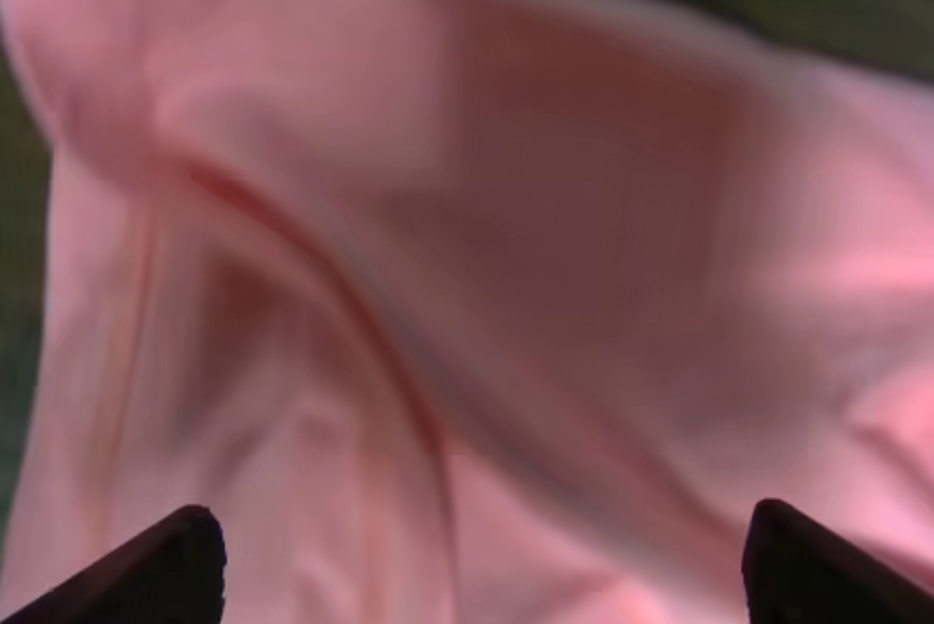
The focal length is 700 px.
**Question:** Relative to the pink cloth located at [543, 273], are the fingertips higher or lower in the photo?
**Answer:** lower

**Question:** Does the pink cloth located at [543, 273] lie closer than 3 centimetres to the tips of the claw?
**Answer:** no

